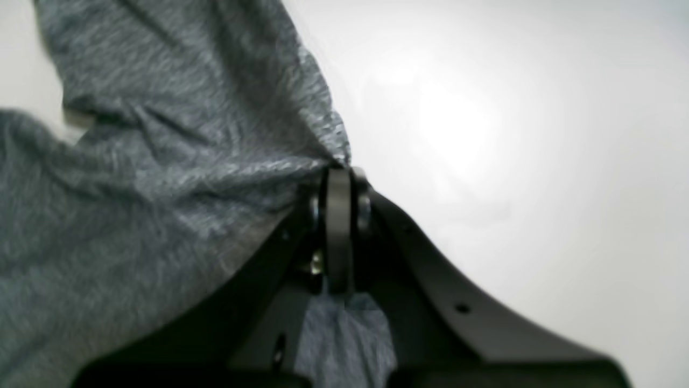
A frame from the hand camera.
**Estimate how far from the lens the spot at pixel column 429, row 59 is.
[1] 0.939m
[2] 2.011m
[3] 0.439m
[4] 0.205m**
4

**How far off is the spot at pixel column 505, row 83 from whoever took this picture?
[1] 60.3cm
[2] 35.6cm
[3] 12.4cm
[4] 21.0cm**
4

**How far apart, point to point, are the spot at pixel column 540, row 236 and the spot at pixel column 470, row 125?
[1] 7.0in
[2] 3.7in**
2

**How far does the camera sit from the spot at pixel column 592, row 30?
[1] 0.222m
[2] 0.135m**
1

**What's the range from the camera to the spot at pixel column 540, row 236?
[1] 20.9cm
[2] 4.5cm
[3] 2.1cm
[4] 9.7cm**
1

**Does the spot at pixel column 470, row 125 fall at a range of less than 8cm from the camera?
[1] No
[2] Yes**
1

